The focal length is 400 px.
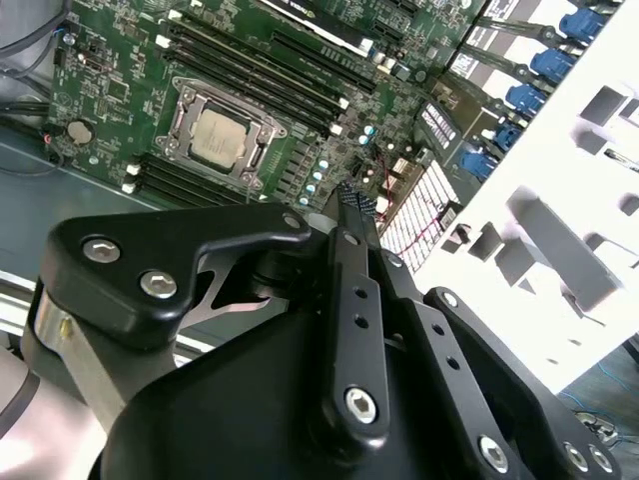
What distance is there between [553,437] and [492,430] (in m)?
0.019

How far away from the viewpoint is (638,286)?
17.25 inches

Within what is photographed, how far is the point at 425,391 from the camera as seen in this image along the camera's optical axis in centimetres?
7.7

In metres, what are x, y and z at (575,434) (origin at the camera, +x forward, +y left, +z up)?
(0.080, -0.053, -0.040)

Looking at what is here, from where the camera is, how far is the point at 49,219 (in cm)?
30.6

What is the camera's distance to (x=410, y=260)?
271mm

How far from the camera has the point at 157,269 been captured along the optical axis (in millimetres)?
75

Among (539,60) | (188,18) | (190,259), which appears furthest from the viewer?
(188,18)

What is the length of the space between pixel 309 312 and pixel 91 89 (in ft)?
1.105

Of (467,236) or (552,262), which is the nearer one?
(467,236)

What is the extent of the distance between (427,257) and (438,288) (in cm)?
11.6

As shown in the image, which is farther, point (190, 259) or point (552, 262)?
point (552, 262)

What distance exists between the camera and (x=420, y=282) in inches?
9.34

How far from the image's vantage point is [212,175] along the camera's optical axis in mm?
368

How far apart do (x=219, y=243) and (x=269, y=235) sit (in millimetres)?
16

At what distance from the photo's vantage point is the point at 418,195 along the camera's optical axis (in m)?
0.314

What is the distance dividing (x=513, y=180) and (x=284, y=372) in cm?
17.7

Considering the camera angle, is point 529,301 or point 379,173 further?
point 529,301

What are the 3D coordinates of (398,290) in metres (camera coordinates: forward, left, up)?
(0.107, -0.022, -0.014)

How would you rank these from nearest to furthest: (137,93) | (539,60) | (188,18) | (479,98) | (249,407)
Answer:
(249,407) < (539,60) < (479,98) < (188,18) < (137,93)

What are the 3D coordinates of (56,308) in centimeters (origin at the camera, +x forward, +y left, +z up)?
(7.3, 4.9, -1.3)

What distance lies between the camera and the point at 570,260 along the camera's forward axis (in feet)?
1.047

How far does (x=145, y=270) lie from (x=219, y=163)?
29.4cm
